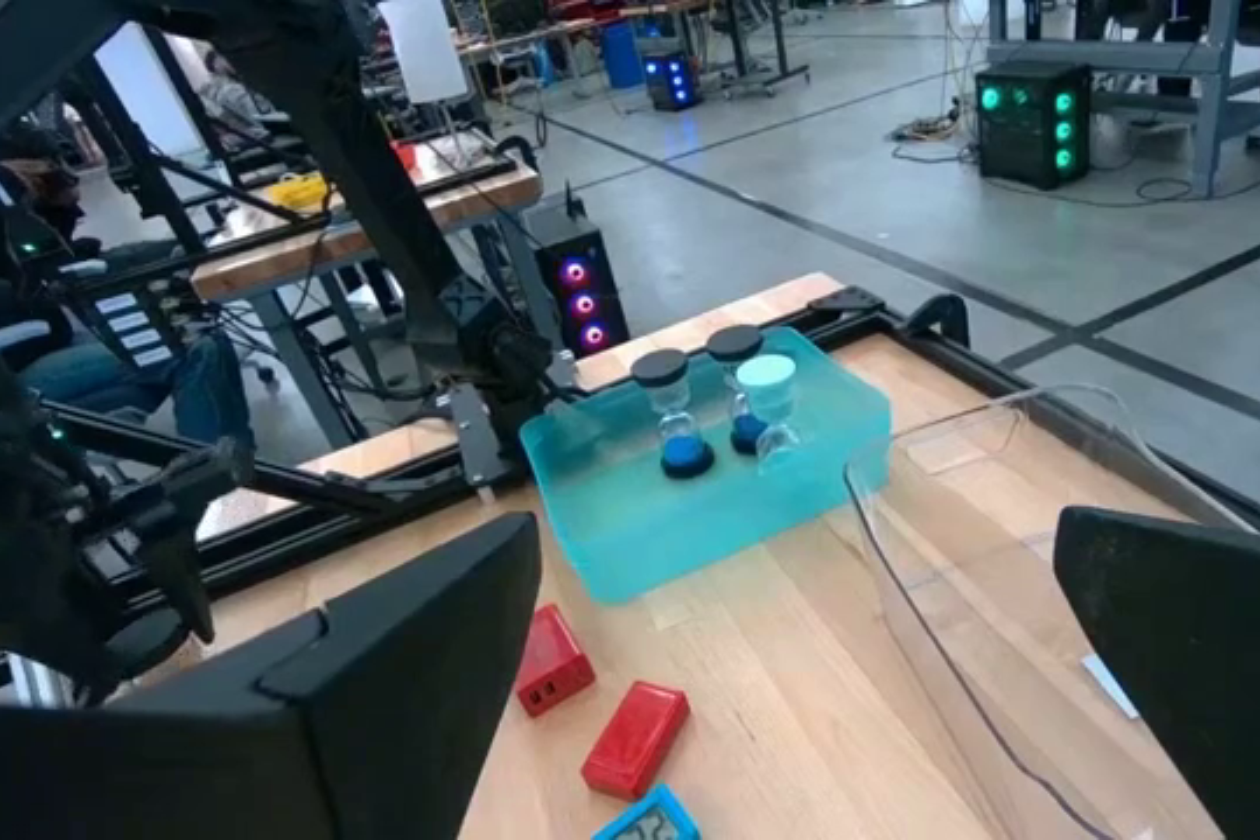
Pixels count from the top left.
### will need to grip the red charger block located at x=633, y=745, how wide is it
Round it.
4 cm

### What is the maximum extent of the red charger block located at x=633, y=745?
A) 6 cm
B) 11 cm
A

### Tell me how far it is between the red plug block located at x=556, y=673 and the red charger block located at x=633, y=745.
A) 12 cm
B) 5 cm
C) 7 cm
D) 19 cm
C

